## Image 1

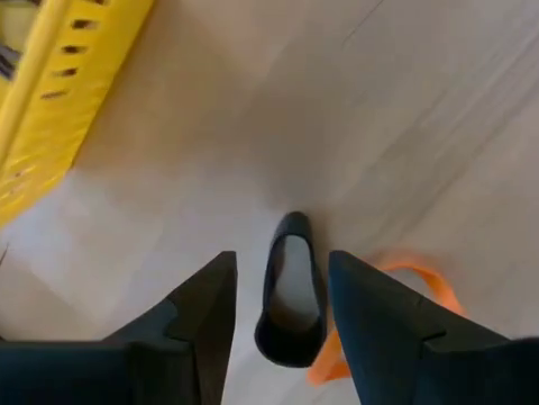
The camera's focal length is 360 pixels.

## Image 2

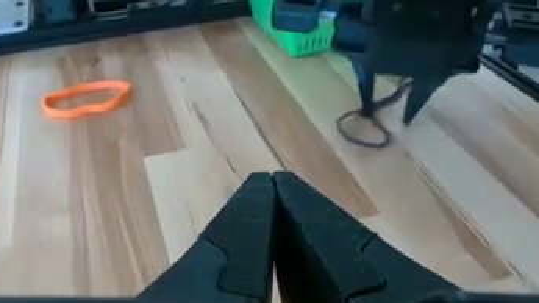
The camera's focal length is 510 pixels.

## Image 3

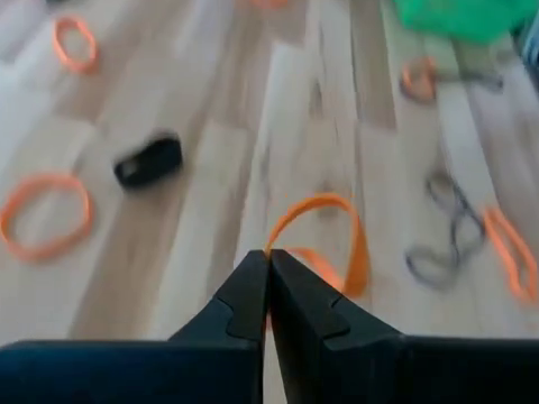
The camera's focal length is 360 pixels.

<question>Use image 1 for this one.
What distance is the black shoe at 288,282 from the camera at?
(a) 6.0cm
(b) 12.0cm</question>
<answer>(b)</answer>
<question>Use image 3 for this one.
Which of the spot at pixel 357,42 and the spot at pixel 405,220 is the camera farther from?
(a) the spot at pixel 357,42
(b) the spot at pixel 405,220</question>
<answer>(a)</answer>
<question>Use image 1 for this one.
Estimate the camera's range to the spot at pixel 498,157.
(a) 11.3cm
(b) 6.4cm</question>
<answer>(a)</answer>
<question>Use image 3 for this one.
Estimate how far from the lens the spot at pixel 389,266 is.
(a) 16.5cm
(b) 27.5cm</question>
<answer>(b)</answer>
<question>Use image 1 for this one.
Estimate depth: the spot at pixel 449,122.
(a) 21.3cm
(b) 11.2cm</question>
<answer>(b)</answer>
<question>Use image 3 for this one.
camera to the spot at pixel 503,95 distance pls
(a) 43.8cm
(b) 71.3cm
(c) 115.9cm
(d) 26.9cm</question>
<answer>(a)</answer>
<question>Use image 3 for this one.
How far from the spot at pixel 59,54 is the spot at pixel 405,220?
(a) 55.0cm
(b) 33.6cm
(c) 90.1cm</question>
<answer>(b)</answer>
